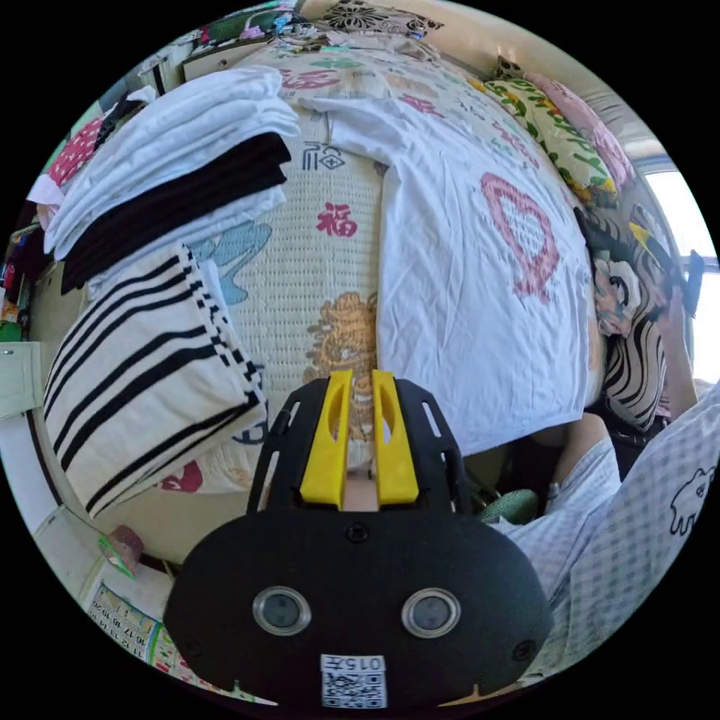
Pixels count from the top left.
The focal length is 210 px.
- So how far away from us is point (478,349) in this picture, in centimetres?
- 29.7 cm
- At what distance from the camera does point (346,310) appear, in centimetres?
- 24.2 cm
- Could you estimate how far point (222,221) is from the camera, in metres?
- 0.189 m
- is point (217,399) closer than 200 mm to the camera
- Yes
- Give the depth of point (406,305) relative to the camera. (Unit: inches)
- 10.3 in
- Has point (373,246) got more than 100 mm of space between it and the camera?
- Yes
